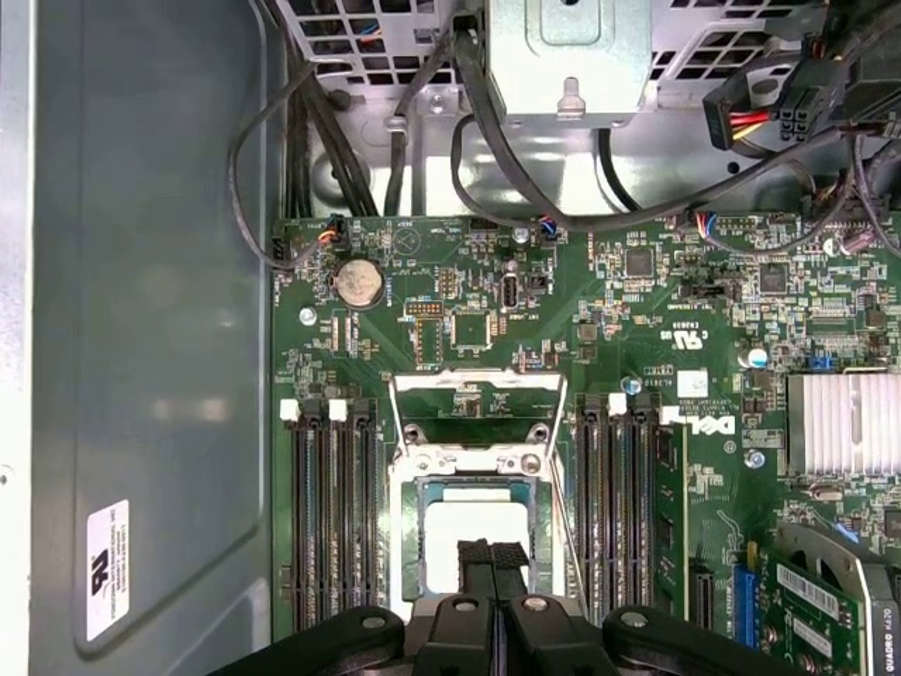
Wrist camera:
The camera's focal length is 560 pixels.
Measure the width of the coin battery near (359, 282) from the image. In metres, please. 0.022 metres
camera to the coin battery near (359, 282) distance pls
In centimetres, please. 24.1 centimetres
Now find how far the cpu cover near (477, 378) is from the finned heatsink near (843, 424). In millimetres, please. 154 millimetres
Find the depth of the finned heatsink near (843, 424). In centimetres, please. 23.0 centimetres
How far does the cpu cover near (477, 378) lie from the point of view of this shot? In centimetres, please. 24.3 centimetres
